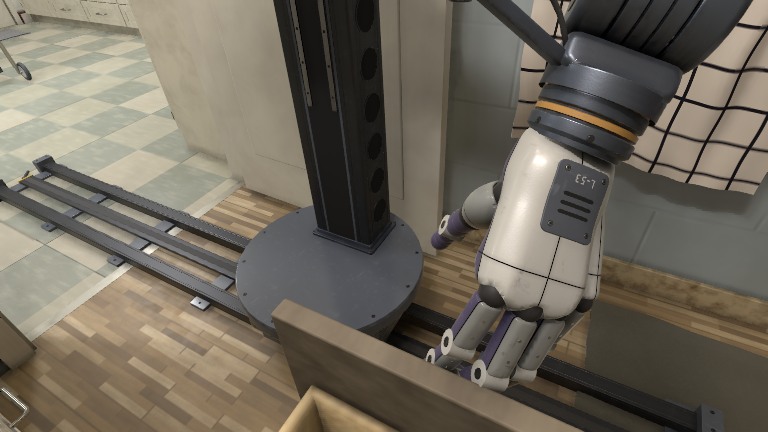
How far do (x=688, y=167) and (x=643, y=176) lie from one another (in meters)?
0.142

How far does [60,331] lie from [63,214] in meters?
0.584

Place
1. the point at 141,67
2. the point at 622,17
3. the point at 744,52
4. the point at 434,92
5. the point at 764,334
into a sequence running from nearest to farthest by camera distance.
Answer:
the point at 622,17 → the point at 744,52 → the point at 434,92 → the point at 764,334 → the point at 141,67

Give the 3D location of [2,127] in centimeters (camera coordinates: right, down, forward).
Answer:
(-213.6, -49.5, 232.3)

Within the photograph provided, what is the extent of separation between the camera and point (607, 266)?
121.7 centimetres

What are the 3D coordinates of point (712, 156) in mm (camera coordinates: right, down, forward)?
(688, -125, 869)

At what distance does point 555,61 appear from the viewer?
22.0 cm

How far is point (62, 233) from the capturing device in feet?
5.105

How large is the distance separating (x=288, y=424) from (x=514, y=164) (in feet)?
0.774

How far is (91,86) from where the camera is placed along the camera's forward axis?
2761 mm

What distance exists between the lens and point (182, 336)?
1168 mm

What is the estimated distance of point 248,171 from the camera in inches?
64.27

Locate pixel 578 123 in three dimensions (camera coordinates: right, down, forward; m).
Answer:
(0.100, -0.048, 0.214)

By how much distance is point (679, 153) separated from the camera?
88.7 centimetres

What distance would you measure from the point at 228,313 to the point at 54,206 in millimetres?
1062

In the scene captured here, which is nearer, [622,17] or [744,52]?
[622,17]

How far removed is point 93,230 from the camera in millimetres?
1497

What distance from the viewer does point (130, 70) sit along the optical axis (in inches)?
117.13

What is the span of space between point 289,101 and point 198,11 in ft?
1.274

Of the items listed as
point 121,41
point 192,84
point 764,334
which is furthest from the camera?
point 121,41

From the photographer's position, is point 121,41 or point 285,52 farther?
point 121,41

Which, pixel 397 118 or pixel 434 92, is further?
pixel 397 118

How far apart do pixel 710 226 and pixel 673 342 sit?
1.012ft
